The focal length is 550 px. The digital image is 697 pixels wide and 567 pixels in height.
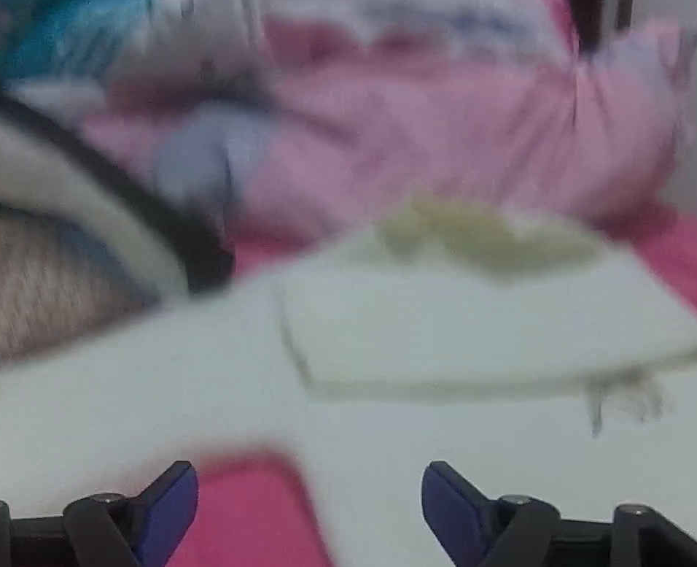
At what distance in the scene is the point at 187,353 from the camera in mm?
359

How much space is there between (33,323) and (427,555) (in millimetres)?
291

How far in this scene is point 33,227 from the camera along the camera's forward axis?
0.338 m

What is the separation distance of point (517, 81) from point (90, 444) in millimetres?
610

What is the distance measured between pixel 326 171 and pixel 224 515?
40.0 cm

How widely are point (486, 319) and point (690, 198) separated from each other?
1.752m

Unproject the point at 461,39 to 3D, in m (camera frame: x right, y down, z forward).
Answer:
(0.149, -0.319, 0.651)

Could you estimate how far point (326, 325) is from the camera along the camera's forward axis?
40.2 centimetres

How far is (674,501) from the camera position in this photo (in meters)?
0.276

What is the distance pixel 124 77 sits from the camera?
0.599 m

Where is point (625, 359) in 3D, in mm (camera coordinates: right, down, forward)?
(226, 55, 399)

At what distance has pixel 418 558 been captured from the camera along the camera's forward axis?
0.234 meters

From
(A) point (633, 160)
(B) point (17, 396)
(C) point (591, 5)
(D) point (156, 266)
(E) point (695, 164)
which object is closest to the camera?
(B) point (17, 396)

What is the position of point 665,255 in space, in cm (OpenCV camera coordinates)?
(45.3, -5.1, 68.6)

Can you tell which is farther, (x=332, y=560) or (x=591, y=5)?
(x=591, y=5)

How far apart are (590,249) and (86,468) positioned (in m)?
0.514

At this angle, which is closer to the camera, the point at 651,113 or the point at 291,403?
the point at 291,403

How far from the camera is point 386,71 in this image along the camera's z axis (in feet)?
2.101

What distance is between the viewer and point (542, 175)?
57.5 centimetres

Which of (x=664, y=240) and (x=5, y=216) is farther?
(x=664, y=240)

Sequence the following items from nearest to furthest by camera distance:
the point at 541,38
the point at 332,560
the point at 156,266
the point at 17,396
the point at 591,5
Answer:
the point at 332,560 < the point at 17,396 < the point at 156,266 < the point at 541,38 < the point at 591,5

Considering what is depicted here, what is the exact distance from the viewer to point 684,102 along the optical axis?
0.815 meters

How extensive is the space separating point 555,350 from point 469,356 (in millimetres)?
75
